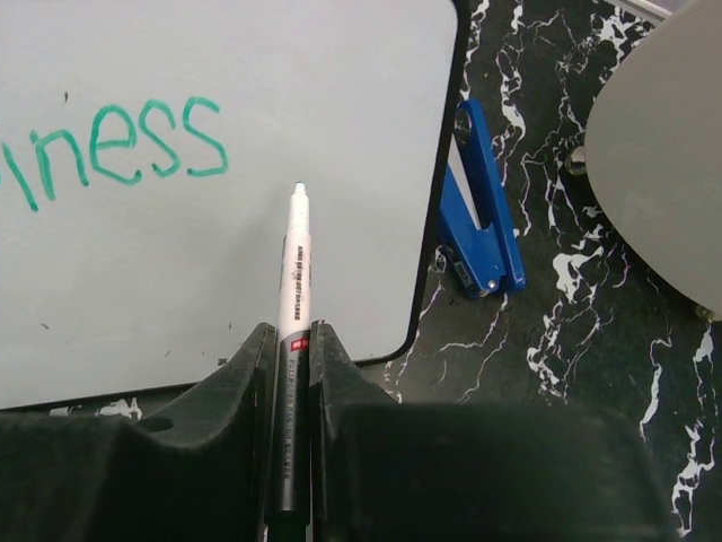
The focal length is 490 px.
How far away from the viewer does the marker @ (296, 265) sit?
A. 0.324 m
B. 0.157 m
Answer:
B. 0.157 m
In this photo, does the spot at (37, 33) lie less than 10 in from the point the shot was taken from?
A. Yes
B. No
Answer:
A. Yes
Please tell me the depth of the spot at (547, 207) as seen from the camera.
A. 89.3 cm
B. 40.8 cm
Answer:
B. 40.8 cm
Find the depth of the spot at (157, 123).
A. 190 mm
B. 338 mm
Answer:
A. 190 mm
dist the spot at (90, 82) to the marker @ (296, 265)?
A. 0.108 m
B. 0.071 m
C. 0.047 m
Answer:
A. 0.108 m
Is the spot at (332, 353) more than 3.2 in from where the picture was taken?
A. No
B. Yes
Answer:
B. Yes
